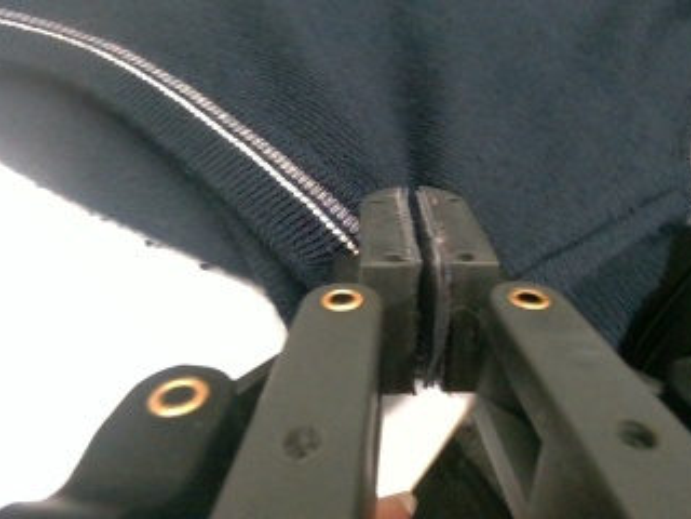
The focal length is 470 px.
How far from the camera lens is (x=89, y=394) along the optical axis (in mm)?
115

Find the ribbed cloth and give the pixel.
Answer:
[467, 111]

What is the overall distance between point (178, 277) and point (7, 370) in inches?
1.70

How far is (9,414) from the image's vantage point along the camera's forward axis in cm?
11.2

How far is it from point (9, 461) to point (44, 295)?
41 mm

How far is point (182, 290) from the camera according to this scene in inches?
5.14

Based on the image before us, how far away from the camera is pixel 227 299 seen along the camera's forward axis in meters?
0.127

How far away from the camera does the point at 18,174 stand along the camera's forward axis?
5.60 inches

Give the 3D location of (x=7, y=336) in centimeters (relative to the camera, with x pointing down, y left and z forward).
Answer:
(1.9, 8.3, 12.2)

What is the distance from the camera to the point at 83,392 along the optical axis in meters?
0.115

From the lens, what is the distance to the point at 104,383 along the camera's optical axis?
11.7 centimetres

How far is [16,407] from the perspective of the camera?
0.113 meters

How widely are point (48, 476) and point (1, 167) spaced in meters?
0.091

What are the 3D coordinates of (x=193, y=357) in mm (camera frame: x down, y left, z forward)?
(25, 38, 121)
